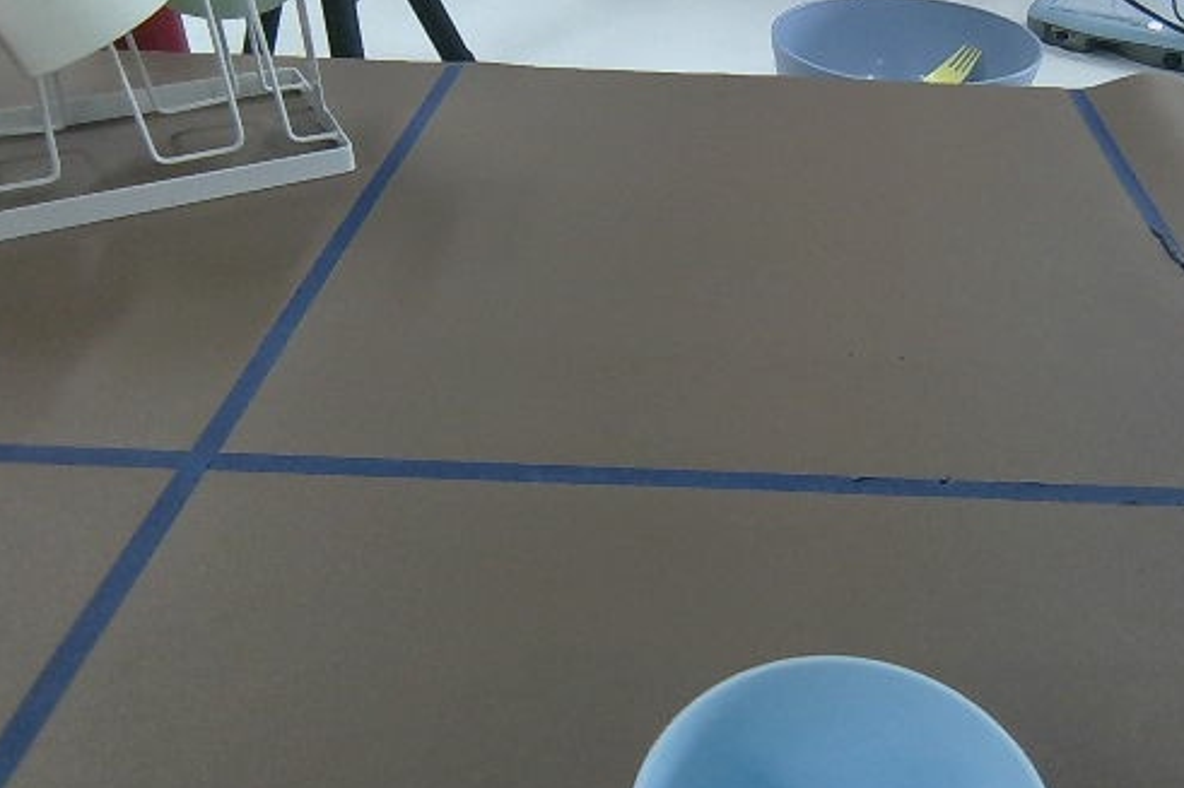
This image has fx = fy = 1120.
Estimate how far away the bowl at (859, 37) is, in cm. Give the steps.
Real span ≈ 19.6 cm
Edges: (772, 34), (1037, 42)
Span in the image = √((1037 − 772)² + (42 − 34)²) = 265 px
Distance = focal length × real span / span in the image = 1120 × 19.6 / 265 = 82.8 cm
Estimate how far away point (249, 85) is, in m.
0.655
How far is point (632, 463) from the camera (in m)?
0.407
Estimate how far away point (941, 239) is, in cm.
55.3
